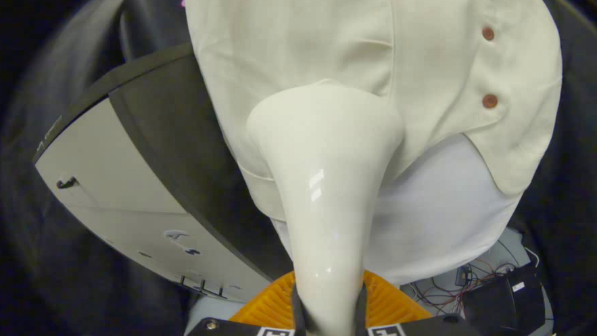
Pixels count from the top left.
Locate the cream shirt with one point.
[312, 19]
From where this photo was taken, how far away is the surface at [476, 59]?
129mm
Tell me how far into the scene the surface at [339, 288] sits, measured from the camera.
92mm
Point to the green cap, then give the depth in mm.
can't see any green cap
